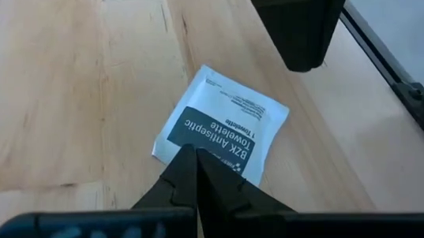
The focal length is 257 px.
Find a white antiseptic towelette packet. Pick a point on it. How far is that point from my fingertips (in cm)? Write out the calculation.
Where the fingertips would meet: at (197, 158), depth ≈ 11.0 cm
White antiseptic towelette packet: at (230, 120), depth ≈ 12.3 cm
Forward = object depth - fingertip depth = 12.3 - 11.0 = 1.3 cm
Right of the fingertips ≈ 1.7 cm
Down from the fingertips ≈ -1.6 cm
Straight-line distance = √(forward² + right² + down²) = √(1.3² + 1.7² + (-1.6)²) = 2.7 cm
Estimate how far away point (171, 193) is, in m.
0.067
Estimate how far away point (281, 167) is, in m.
0.118
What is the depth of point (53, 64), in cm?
12.3
